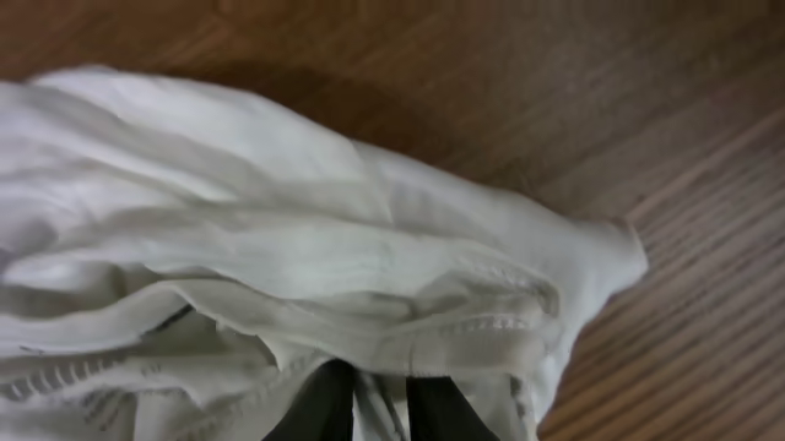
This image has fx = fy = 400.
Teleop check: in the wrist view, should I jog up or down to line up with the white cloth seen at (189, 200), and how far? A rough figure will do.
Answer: 27 mm up
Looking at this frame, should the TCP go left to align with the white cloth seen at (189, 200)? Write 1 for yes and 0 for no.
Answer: 1
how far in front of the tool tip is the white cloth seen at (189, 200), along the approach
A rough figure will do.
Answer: roughly 37 mm
